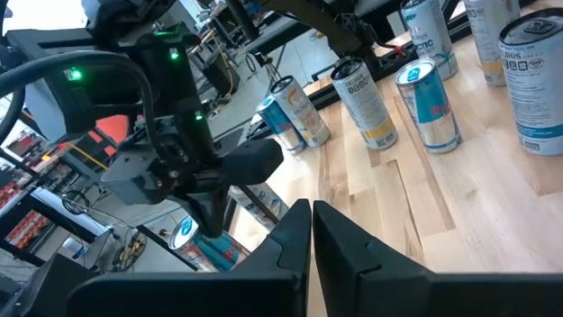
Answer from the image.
<question>Is point (444, 124) less than 19 cm from the camera?
A: No
B: Yes</question>
<answer>A</answer>
<question>I'm wondering how far point (498, 140) is from point (364, 115).
A: 5.8 cm
B: 10.4 cm
C: 18.6 cm</question>
<answer>C</answer>
<question>What is the depth value of point (498, 140)?
A: 39.0 cm
B: 22.5 cm</question>
<answer>A</answer>
